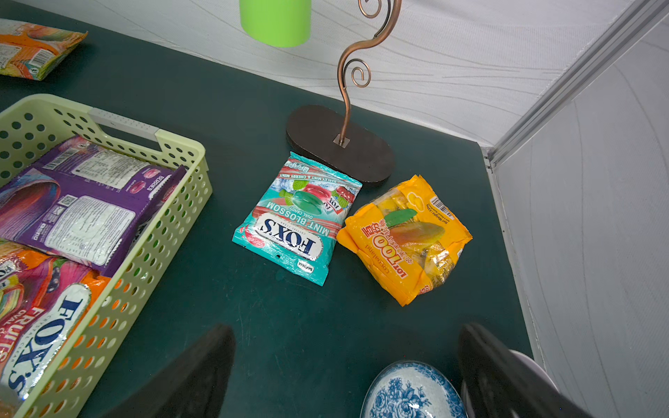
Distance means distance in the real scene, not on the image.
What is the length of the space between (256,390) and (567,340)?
0.485 metres

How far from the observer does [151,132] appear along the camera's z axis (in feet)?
0.972

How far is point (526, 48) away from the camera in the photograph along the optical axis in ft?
1.351

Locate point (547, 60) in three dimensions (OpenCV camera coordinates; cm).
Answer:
(40.1, -26.1, 42.1)

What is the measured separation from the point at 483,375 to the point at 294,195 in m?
0.326

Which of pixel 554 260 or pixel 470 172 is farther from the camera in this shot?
pixel 470 172

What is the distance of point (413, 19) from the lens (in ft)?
1.332

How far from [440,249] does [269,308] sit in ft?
0.822

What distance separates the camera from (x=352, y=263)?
1.190 ft

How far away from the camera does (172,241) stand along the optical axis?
0.305 m

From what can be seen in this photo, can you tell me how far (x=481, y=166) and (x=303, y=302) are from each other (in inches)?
19.32

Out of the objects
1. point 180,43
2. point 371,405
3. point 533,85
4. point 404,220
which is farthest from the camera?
point 180,43

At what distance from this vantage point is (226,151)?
41.2 cm

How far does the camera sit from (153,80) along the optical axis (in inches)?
17.93

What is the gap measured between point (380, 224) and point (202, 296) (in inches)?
9.80

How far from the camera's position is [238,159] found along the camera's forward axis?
0.411 meters

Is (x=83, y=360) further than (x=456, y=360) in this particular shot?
No

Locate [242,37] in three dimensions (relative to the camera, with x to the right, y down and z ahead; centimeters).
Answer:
(-18.5, -32.6, 47.8)

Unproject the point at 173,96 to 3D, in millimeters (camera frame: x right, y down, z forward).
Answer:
(-300, -195, 446)

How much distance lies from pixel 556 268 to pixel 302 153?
50.2cm

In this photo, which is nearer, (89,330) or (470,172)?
(89,330)

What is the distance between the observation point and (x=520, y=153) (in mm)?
536

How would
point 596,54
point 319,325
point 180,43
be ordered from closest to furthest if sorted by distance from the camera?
1. point 319,325
2. point 596,54
3. point 180,43
